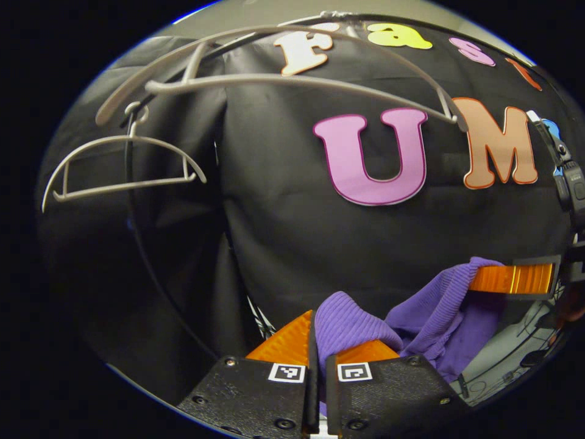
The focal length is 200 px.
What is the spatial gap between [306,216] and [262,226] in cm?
15.9

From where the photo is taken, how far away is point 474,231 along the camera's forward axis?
0.398 meters

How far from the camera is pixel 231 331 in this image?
0.527 meters

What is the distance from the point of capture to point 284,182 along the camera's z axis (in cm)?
58.3

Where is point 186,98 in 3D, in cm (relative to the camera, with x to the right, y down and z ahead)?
(-36.0, -43.1, 43.7)

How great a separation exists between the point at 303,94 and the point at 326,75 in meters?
0.099

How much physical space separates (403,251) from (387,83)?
584 mm

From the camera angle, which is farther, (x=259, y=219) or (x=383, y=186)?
(x=259, y=219)

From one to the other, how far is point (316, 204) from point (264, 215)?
0.571 ft

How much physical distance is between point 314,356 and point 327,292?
0.556m

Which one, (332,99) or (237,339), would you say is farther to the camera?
(237,339)

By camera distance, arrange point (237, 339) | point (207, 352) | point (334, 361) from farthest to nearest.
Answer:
point (237, 339) > point (207, 352) > point (334, 361)

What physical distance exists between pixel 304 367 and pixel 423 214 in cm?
56.2

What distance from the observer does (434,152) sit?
1.370ft

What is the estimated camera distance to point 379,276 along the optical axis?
533 mm

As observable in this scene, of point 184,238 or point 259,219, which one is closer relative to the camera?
point 184,238

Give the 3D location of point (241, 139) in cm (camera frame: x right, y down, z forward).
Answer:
(-17.8, -29.7, 58.7)

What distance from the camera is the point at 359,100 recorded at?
442 millimetres

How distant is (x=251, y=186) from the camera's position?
0.616 metres

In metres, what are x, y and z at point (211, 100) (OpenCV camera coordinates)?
(-0.312, -0.474, 0.532)

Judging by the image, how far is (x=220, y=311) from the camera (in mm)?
529

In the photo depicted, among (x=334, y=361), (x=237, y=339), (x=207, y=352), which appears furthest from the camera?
(x=237, y=339)

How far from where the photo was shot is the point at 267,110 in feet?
1.742
